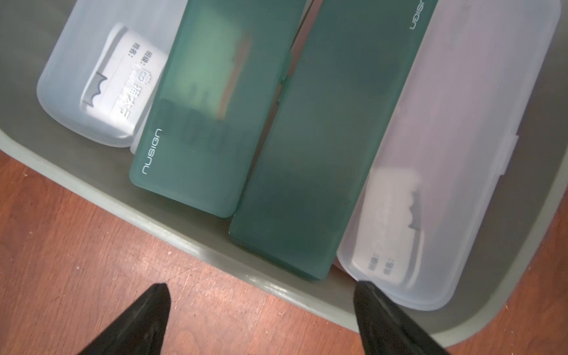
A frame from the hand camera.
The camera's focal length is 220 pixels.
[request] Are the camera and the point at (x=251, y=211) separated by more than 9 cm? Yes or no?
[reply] Yes.
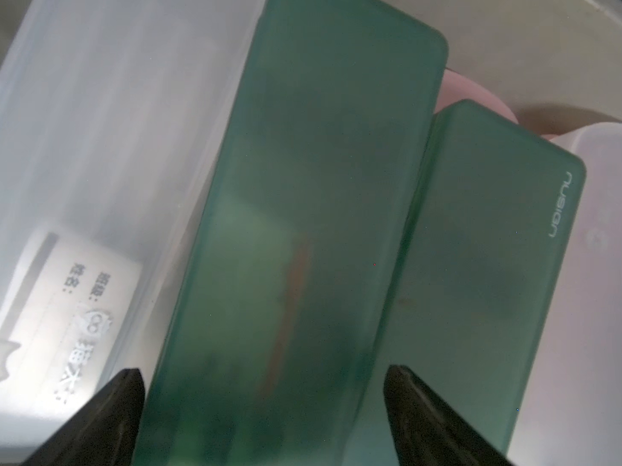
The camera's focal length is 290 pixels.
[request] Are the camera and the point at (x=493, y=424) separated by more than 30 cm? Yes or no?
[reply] No.
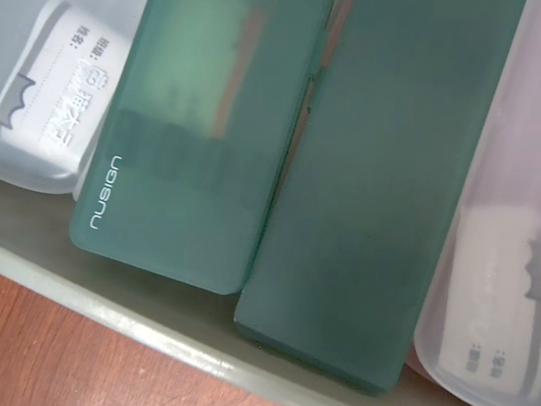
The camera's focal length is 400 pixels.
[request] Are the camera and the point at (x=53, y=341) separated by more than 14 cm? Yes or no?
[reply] Yes.
